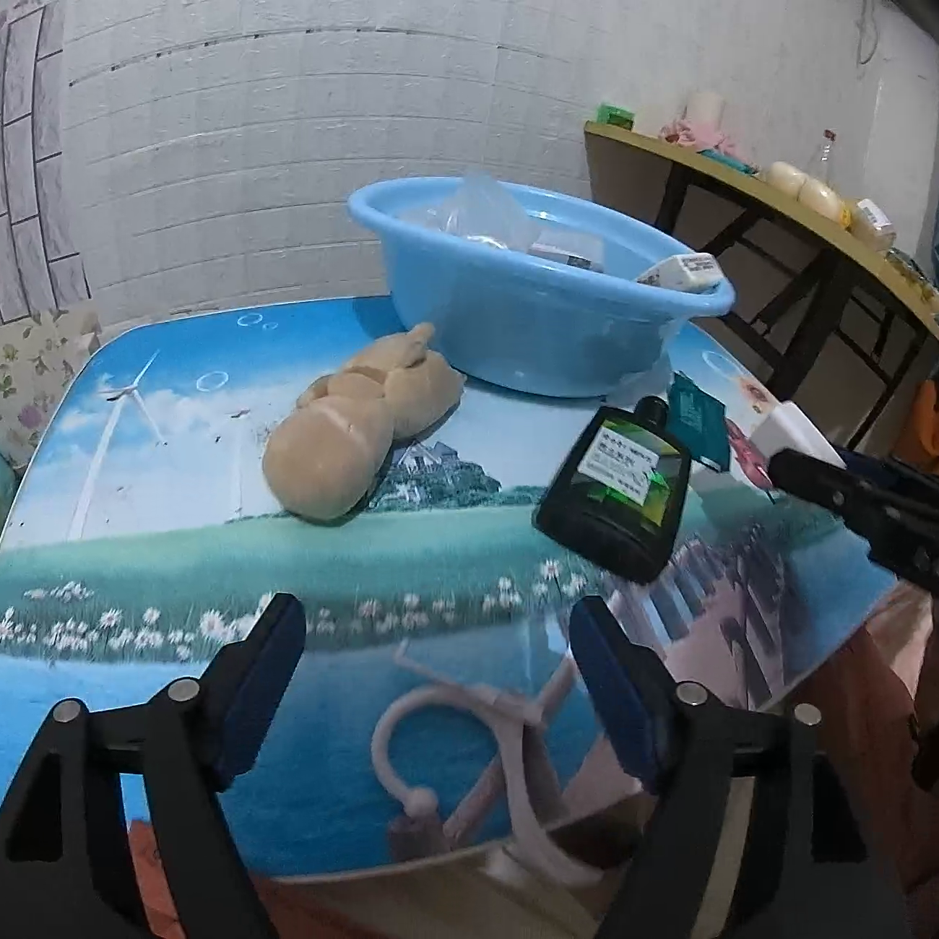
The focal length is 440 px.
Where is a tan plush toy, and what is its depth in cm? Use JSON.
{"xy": [394, 389], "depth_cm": 18.7}
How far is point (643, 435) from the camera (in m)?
0.21
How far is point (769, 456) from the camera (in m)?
0.16
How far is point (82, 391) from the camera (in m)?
0.23
